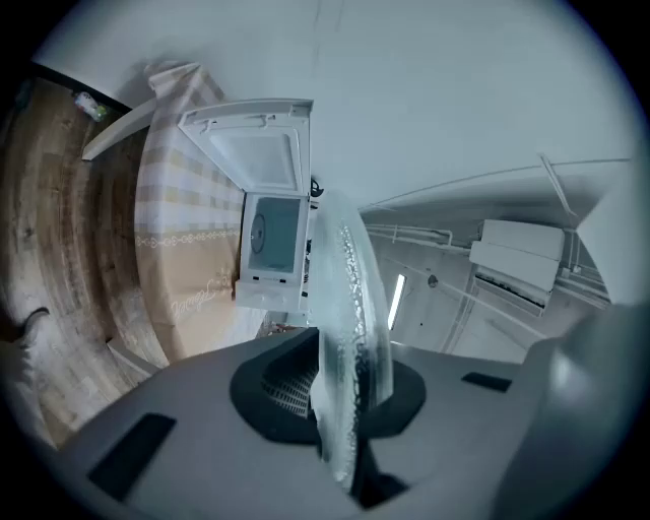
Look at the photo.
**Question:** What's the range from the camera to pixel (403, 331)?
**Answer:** around 124.4 in

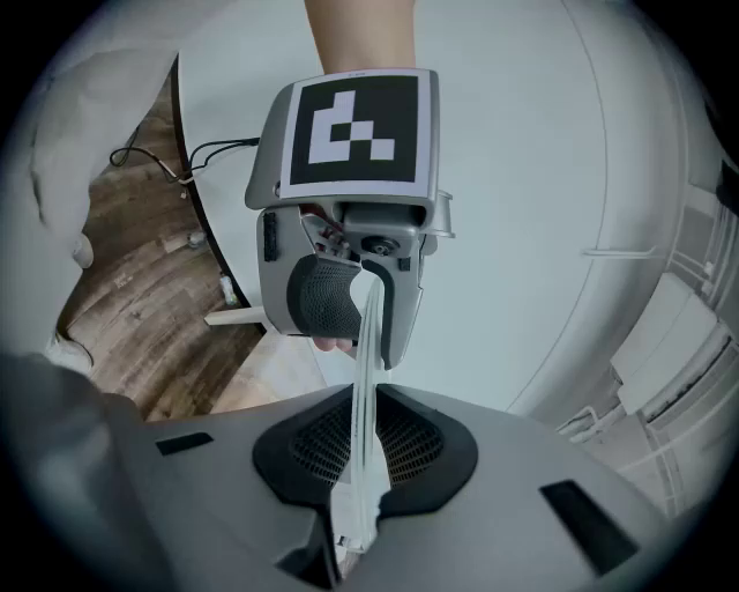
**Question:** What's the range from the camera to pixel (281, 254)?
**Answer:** around 3.4 in

